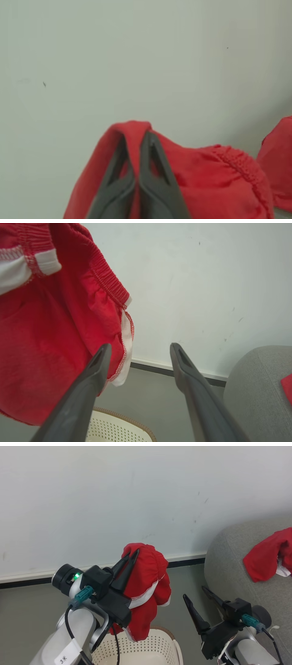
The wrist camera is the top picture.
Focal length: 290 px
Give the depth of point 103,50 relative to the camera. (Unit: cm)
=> 62.9 cm
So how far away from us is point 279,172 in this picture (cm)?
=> 49.8 cm
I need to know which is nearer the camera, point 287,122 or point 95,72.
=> point 287,122
